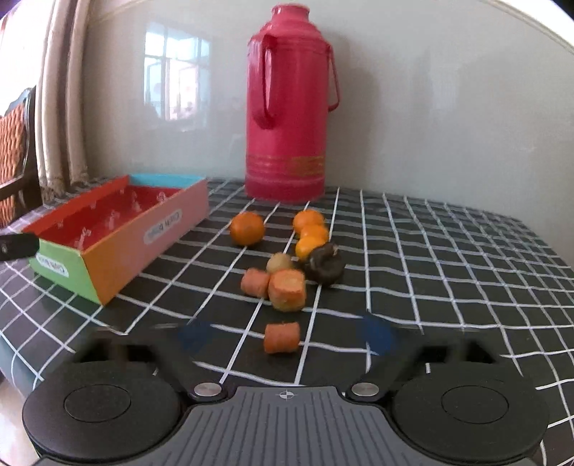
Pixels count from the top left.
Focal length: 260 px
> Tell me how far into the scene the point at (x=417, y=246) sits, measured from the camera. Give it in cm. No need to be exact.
32
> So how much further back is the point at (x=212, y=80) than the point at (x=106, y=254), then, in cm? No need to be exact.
30
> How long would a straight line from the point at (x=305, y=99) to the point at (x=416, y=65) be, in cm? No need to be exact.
27
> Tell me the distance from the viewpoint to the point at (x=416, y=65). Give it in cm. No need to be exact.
40
